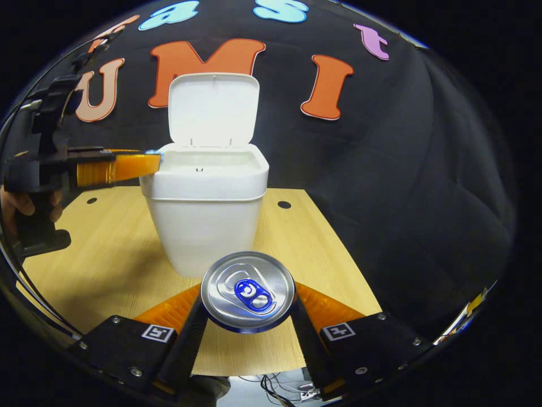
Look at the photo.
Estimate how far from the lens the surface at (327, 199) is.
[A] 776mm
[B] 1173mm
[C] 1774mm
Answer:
[A]
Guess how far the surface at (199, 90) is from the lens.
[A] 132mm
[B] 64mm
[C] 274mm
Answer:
[C]
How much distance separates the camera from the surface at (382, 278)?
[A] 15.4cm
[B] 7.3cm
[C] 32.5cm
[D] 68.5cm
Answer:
[D]
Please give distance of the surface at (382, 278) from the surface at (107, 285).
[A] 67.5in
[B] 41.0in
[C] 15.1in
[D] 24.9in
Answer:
[B]
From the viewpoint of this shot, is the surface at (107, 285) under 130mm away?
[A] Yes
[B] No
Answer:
[B]
